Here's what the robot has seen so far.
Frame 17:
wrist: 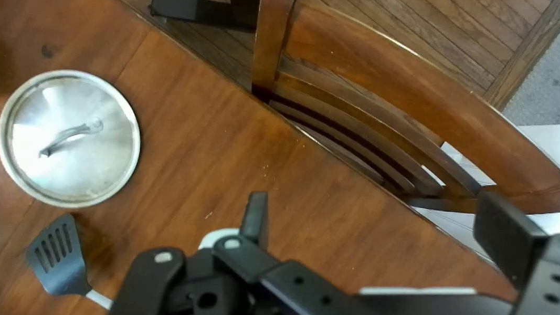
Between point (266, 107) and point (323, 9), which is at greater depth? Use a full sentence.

Comparing point (323, 9) and point (266, 107), the more distant object is point (266, 107).

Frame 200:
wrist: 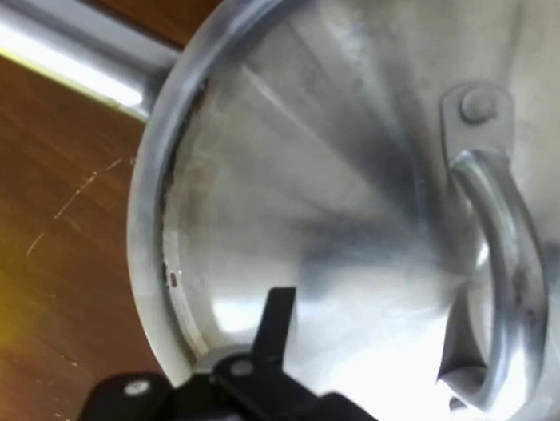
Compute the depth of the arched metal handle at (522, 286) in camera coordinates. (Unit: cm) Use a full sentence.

In this image, the depth of the arched metal handle at (522, 286) is roughly 14.1 cm.

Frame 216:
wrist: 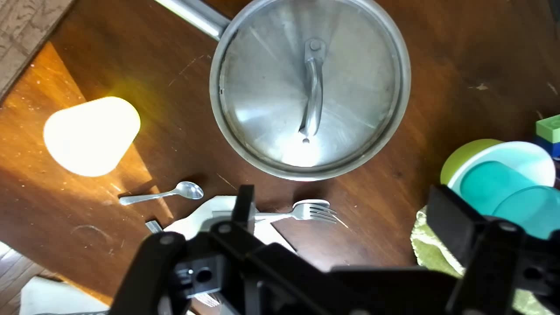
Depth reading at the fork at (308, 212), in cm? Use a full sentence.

The distance between the lens and the fork at (308, 212) is 46.8 cm.

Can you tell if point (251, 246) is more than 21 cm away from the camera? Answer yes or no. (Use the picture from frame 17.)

no

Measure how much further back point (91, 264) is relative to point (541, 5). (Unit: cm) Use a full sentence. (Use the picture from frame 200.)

Relative to the camera, point (91, 264) is deeper than point (541, 5) by 12.0 cm.

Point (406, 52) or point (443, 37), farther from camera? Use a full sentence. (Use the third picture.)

Depth comparison of point (406, 52) and point (443, 37): the farther is point (443, 37).

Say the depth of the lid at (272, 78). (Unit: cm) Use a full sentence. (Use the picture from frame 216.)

The range from the camera to the lid at (272, 78) is 30.0 cm.

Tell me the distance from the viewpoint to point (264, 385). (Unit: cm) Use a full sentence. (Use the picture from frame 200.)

The estimated depth of point (264, 385) from the camera is 10.8 cm.

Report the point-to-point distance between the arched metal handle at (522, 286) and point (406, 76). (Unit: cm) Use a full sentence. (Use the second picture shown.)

The direct distance between the arched metal handle at (522, 286) and point (406, 76) works out to 6.2 cm.

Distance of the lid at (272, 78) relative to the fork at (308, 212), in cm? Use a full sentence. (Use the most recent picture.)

The Euclidean distance from the fork at (308, 212) to the lid at (272, 78) measures 23.2 cm.

